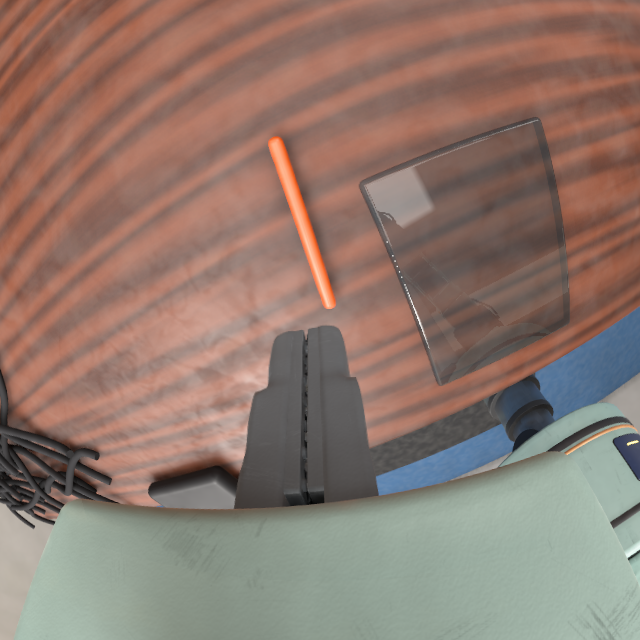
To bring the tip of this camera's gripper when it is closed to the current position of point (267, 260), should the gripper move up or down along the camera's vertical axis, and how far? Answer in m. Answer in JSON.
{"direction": "up", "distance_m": 0.053}

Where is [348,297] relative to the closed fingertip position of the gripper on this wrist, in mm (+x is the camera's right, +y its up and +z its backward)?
(32, 20, -196)

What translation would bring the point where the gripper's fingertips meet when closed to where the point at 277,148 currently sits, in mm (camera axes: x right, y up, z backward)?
(-31, 137, -111)

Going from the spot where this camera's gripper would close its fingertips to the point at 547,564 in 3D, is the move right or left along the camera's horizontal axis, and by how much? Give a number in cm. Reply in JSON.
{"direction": "right", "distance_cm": 2.9}

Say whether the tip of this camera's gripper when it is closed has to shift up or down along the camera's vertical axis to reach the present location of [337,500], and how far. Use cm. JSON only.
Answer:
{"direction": "down", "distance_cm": 3.5}

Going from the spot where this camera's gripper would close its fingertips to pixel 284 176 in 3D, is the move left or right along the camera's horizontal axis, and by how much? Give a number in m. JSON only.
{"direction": "left", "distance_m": 0.026}

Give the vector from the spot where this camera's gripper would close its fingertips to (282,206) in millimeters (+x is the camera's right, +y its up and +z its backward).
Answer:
(-29, 98, -149)

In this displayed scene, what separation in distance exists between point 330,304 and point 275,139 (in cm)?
16.0

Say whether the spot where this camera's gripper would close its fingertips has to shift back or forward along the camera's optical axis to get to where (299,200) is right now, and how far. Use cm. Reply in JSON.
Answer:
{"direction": "forward", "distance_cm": 13.5}

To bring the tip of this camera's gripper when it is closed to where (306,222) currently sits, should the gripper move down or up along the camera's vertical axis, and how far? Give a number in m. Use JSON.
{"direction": "up", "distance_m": 0.081}

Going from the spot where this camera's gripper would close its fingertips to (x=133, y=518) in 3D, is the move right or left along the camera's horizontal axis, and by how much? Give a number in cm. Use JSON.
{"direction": "left", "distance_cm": 2.4}

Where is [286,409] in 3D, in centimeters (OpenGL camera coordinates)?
(-0.8, -2.1, -7.7)

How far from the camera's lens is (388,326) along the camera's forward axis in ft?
1.15

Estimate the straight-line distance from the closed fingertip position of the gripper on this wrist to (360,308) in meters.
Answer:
0.21

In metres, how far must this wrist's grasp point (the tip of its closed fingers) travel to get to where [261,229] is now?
0.18

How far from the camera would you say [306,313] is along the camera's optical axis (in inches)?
13.34

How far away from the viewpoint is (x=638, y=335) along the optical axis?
1.36 meters

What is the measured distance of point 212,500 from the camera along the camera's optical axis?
1.526 ft
